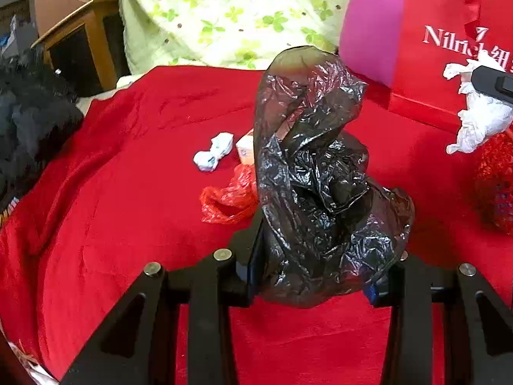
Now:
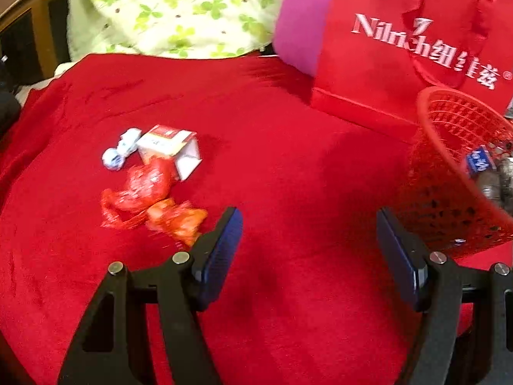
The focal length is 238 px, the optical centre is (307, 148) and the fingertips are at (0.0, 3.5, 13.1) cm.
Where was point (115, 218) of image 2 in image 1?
[217, 213]
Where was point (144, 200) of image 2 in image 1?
[253, 195]
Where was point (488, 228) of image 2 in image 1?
out of view
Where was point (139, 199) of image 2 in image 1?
[249, 194]
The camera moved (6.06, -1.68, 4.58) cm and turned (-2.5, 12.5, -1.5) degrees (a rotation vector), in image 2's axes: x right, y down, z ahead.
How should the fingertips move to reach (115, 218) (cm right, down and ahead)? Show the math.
In image 1: (217, 213)
Lens distortion: too large to triangulate
Depth by eye ≈ 21.4 cm
Right of the camera ≈ -24.0 cm
Down from the camera ≈ 8.6 cm
From the fingertips = (right, down, depth) - fingertips = (-24.0, 8.6, 21.4) - (0.0, 3.5, 13.1) = (-24.0, 5.1, 8.3) cm
If I closed now, would that point be between the fingertips? no
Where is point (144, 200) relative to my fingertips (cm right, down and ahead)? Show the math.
In image 1: (253, 195)
Lens distortion: too large to triangulate
Depth by eye ≈ 22.1 cm
Right of the camera ≈ -18.7 cm
Down from the camera ≈ 5.9 cm
From the fingertips = (right, down, depth) - fingertips = (-18.7, 5.9, 22.1) - (0.0, 3.5, 13.1) = (-18.7, 2.4, 9.0) cm
If I closed now, would that point be between the fingertips? no
